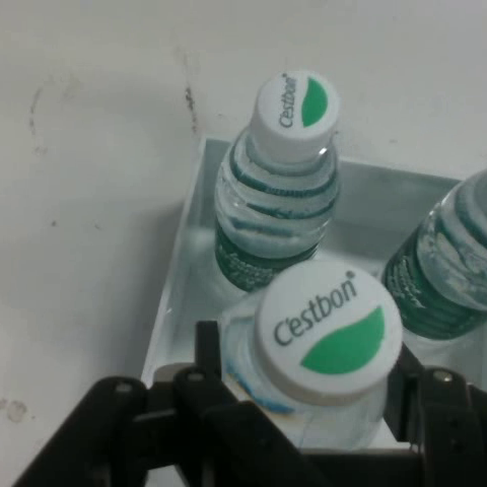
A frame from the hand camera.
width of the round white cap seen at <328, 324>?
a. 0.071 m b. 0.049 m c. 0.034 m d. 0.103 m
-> c
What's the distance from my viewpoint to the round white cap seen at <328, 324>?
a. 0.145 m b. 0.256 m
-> a
